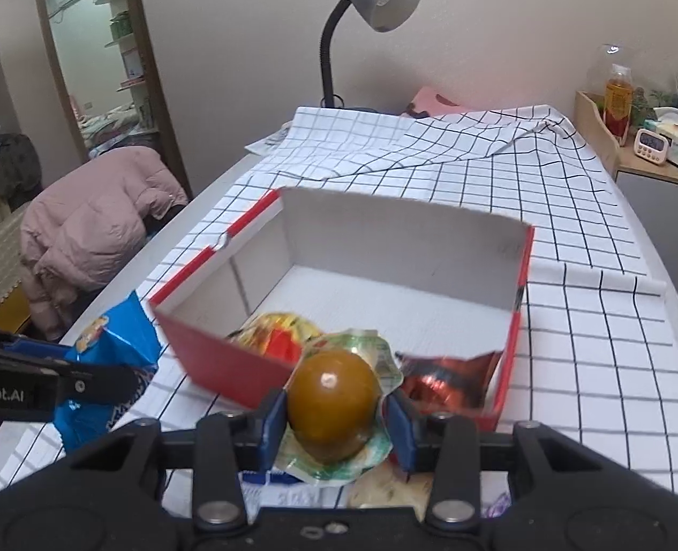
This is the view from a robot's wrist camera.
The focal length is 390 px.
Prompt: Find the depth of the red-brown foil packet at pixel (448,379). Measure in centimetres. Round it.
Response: Approx. 27 centimetres

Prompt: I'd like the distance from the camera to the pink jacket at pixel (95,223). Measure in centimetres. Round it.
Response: Approx. 93 centimetres

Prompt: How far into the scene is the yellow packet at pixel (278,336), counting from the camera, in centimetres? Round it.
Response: Approx. 32 centimetres

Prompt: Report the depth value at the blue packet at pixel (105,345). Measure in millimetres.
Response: Approx. 167 millimetres

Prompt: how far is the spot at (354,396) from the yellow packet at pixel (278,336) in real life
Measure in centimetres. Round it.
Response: Approx. 20 centimetres

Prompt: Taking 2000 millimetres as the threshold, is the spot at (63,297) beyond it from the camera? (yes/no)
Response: No

